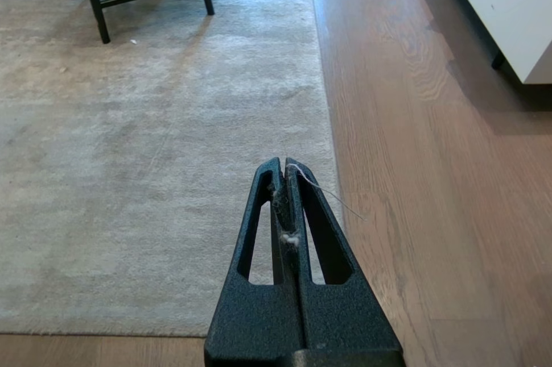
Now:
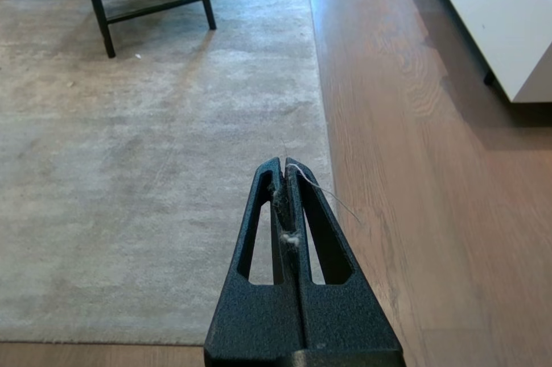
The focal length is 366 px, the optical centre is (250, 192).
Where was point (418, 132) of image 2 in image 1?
[424, 117]
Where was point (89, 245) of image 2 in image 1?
[80, 232]
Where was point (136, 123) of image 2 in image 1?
[130, 108]
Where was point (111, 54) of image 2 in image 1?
[106, 40]
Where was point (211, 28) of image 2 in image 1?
[209, 13]
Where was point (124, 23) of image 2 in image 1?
[120, 9]
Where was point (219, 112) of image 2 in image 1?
[217, 97]
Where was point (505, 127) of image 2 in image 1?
[515, 111]
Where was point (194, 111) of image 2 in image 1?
[191, 96]
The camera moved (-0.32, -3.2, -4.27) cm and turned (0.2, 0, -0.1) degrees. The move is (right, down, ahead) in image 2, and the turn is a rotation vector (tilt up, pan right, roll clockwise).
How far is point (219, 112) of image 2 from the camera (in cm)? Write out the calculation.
In image 1: (217, 97)
Lens distortion: small
With the camera's turn undone = (217, 97) rotated by (-0.2, 0, 0.1) degrees = (217, 98)
Parallax in y = 98 - 112 = -14 px
Pixels from centre = 98 - 192 = -94 px
Depth = (focal length * move down - pixels from centre * move ahead) / parallax = (366 * (-3.2) - (-94) * (-4.27)) / (-14) = (-1171.2 - 401.38) / (-14) = -1572.58 / (-14) = 112.3 cm
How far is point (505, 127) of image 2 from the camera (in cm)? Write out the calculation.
In image 1: (515, 111)
Lens distortion: small
With the camera's turn undone = (515, 111) rotated by (-0.2, 0, 0.1) degrees = (515, 113)
Parallax in y = 113 - 127 = -14 px
Pixels from centre = 113 - 192 = -79 px
Depth = (focal length * move down - pixels from centre * move ahead) / parallax = (366 * (-3.2) - (-79) * (-4.27)) / (-14) = (-1171.2 - 337.33) / (-14) = -1508.53 / (-14) = 107.8 cm
